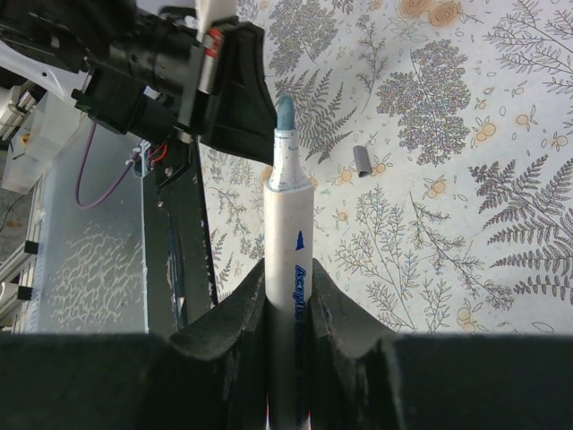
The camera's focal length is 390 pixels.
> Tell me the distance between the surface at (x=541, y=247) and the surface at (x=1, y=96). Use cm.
159.5 cm
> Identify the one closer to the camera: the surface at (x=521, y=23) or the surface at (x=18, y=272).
the surface at (x=521, y=23)
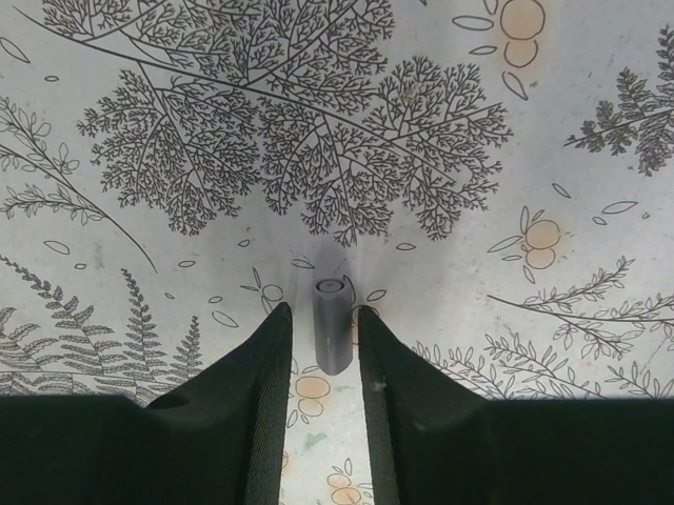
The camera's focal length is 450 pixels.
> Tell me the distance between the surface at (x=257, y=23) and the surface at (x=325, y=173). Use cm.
4.3 cm
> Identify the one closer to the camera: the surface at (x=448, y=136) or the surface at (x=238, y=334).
the surface at (x=448, y=136)
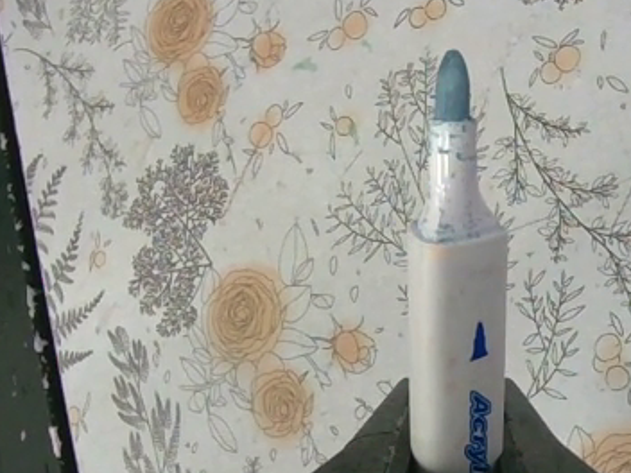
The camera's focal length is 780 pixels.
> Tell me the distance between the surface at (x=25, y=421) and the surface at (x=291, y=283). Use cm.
16.0 cm
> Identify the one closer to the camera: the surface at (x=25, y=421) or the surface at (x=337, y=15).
the surface at (x=337, y=15)
